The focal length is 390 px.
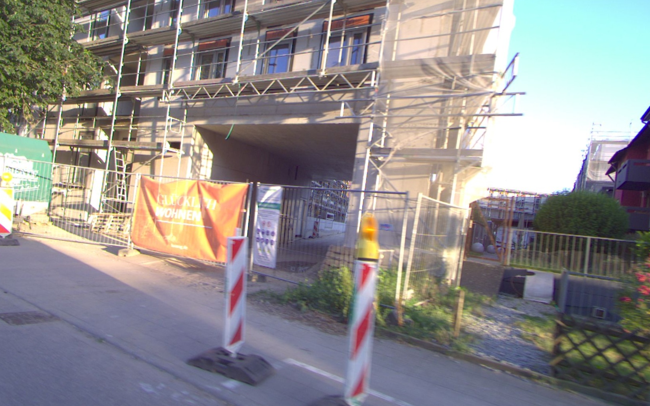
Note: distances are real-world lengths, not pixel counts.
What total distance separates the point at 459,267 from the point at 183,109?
1064 centimetres

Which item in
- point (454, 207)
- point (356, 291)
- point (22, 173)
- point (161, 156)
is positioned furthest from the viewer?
point (161, 156)

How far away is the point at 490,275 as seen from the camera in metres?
10.3

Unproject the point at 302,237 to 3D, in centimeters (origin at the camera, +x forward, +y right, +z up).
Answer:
(2581, -153, -219)

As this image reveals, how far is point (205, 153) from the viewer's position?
48.9 feet

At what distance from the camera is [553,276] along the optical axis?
401 inches

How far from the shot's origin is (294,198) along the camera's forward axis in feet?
75.2

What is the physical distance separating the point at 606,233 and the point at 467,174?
576 cm

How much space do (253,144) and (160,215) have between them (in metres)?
8.03

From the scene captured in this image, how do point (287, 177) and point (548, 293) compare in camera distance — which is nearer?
point (548, 293)

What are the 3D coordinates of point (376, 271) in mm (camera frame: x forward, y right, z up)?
(3232, 421, -539)

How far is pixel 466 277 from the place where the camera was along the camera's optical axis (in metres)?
10.1

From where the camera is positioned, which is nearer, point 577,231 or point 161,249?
point 161,249

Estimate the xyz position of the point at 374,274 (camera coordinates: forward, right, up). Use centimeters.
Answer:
(322, 40, -56)

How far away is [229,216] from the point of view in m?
8.48

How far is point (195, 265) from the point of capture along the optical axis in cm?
955

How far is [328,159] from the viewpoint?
1757cm

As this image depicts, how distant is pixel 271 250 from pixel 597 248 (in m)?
9.63

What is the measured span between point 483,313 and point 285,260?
8.37 metres

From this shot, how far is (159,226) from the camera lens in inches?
363

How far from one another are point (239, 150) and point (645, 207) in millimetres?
26519

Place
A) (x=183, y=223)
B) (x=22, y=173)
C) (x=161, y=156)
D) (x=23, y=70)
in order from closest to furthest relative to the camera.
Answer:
1. (x=183, y=223)
2. (x=22, y=173)
3. (x=23, y=70)
4. (x=161, y=156)
